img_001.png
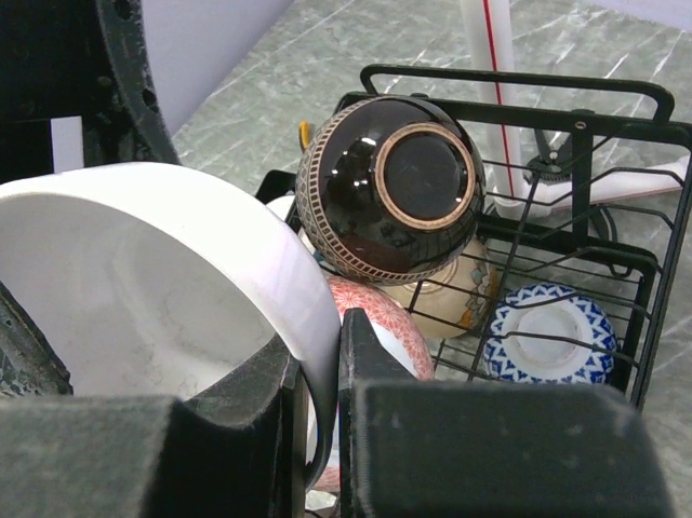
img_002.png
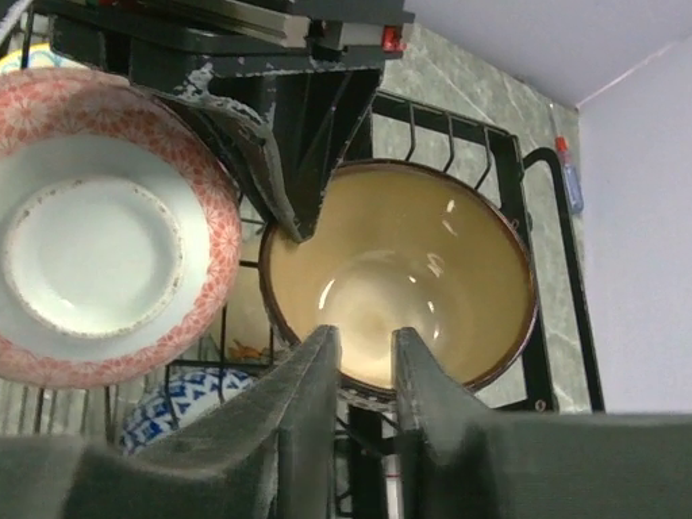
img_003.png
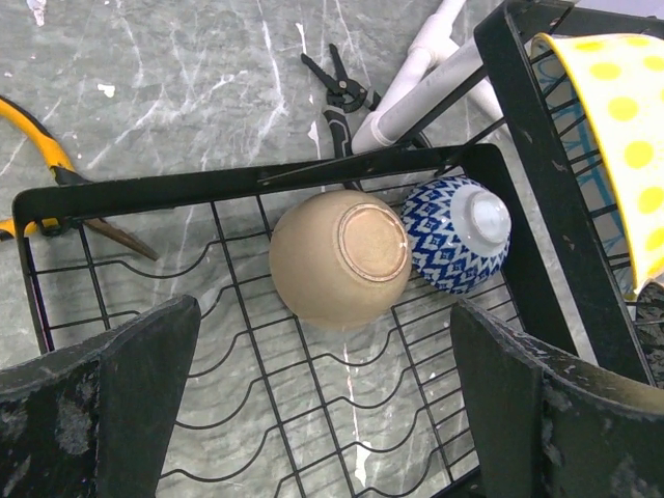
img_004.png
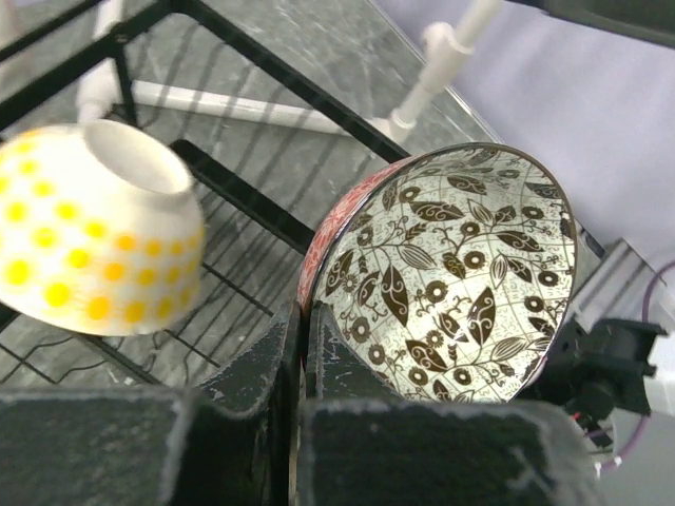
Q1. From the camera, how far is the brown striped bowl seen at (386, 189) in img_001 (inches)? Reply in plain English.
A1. The distance between the camera and the brown striped bowl seen at (386, 189) in img_001 comes out to 9.0 inches.

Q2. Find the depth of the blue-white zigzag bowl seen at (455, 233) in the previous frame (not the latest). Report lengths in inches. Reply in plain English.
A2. The depth of the blue-white zigzag bowl seen at (455, 233) in the previous frame (not the latest) is 15.2 inches.

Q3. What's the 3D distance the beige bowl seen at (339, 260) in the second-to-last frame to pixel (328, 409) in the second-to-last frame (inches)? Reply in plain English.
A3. The direct distance between the beige bowl seen at (339, 260) in the second-to-last frame and pixel (328, 409) in the second-to-last frame works out to 5.2 inches.

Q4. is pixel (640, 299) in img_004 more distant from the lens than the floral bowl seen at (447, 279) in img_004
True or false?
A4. true

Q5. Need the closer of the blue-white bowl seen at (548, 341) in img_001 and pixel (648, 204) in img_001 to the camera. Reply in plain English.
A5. Weighing the blue-white bowl seen at (548, 341) in img_001 against pixel (648, 204) in img_001 for camera distance, the nearer is the blue-white bowl seen at (548, 341) in img_001.

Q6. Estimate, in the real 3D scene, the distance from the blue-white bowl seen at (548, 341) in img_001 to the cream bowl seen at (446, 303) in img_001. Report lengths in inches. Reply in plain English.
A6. A string stretched from the blue-white bowl seen at (548, 341) in img_001 to the cream bowl seen at (446, 303) in img_001 would measure 3.5 inches.

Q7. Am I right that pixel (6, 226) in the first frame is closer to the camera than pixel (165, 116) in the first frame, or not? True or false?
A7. true

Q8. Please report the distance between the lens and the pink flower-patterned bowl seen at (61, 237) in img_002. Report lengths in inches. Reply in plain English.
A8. The distance between the lens and the pink flower-patterned bowl seen at (61, 237) in img_002 is 6.7 inches.

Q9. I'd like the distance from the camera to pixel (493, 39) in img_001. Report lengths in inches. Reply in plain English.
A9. Pixel (493, 39) in img_001 sits 10.2 inches from the camera.

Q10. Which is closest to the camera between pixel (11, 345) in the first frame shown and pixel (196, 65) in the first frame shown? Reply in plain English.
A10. Of the two, pixel (11, 345) in the first frame shown and pixel (196, 65) in the first frame shown, the one nearest the camera is pixel (11, 345) in the first frame shown.

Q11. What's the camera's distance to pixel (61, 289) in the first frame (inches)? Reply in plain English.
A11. The distance between the camera and pixel (61, 289) in the first frame comes out to 5.5 inches.

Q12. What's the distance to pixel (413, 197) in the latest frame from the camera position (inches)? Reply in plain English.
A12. Pixel (413, 197) in the latest frame sits 7.4 inches from the camera.

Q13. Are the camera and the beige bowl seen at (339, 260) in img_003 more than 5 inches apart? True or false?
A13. true

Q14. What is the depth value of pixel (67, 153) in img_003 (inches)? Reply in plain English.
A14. The camera depth at pixel (67, 153) in img_003 is 12.9 inches.

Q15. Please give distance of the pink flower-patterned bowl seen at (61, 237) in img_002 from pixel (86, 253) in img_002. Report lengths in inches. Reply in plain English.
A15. As the crow flies, the pink flower-patterned bowl seen at (61, 237) in img_002 to pixel (86, 253) in img_002 is 0.3 inches.

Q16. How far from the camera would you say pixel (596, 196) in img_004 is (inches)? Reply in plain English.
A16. The estimated depth of pixel (596, 196) in img_004 from the camera is 27.0 inches.

